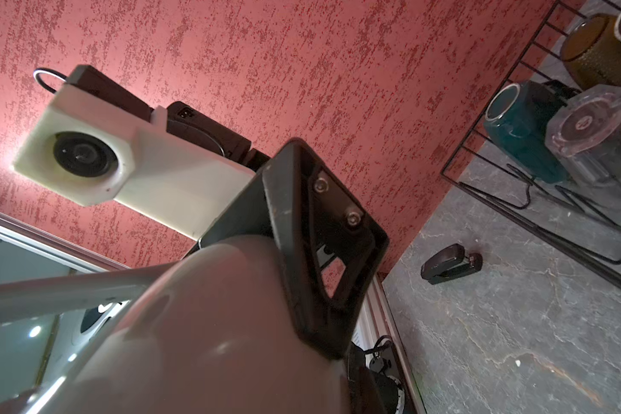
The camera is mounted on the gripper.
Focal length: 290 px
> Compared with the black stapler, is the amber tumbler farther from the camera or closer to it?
closer
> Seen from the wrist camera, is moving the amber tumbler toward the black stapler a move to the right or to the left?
left
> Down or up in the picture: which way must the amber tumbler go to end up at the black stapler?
down
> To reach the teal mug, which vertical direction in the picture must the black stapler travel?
up
